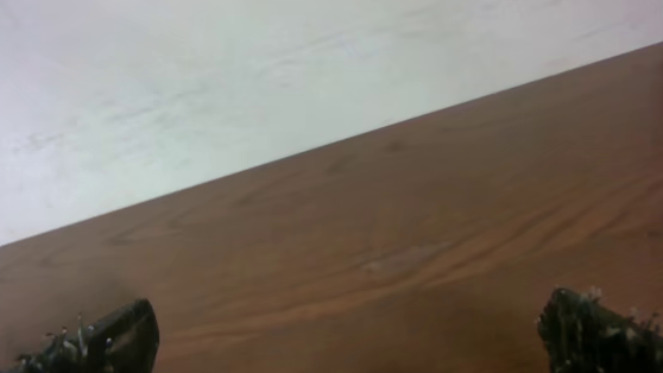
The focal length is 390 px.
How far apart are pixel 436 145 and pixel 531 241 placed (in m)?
0.215

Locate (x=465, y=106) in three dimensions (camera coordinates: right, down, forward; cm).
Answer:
(20.5, -12.3, 58.7)

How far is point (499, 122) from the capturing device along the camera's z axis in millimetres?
509

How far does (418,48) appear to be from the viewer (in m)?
0.549

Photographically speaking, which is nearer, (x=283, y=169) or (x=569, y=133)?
(x=569, y=133)

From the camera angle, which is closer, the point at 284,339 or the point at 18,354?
the point at 284,339

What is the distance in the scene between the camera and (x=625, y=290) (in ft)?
0.845

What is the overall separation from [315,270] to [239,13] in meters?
0.356

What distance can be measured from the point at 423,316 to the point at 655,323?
14.5 centimetres

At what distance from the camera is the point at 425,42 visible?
0.546 m

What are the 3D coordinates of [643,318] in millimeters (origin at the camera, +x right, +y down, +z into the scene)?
(200, 85, 238)

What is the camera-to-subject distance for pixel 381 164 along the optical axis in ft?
1.665

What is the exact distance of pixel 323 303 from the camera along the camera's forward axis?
33.2 cm

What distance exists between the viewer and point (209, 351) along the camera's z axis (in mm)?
324

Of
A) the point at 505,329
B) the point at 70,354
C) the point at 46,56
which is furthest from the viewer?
the point at 46,56

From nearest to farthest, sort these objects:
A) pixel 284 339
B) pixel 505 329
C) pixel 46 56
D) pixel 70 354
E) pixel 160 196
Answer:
1. pixel 70 354
2. pixel 505 329
3. pixel 284 339
4. pixel 46 56
5. pixel 160 196

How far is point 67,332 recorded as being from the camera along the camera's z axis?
40.1 centimetres

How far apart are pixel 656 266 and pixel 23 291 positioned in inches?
26.69

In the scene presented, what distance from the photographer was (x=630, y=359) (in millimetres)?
66

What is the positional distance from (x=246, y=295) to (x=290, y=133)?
0.956 feet

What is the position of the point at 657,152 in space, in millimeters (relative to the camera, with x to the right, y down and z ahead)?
(319, -33, 366)

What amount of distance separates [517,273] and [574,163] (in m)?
0.167

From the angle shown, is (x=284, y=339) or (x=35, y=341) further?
(x=35, y=341)
